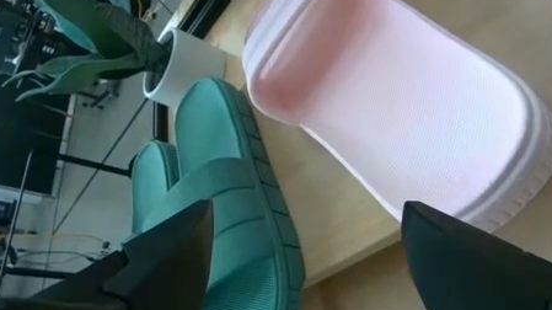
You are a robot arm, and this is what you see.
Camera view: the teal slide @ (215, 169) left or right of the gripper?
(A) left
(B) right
A
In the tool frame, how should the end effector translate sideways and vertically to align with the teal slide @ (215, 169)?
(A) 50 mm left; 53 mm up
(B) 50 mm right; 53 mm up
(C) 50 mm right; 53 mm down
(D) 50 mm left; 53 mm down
D
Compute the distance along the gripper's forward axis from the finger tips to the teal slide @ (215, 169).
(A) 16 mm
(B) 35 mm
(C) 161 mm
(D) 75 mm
C
